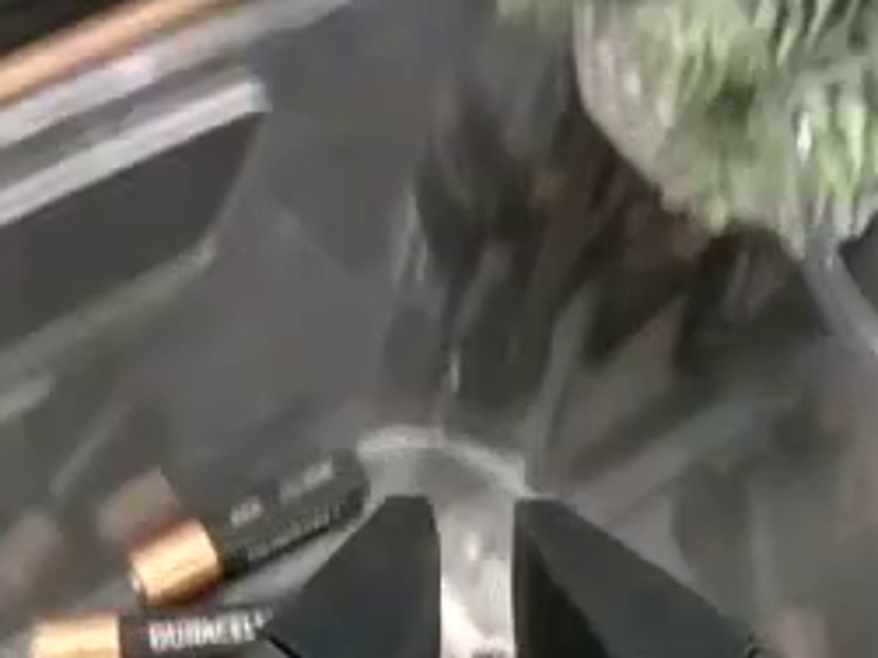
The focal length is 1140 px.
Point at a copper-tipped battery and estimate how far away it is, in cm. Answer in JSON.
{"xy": [292, 509], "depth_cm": 20.9}
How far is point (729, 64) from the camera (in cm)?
16.4
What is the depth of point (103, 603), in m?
0.197
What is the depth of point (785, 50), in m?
0.169
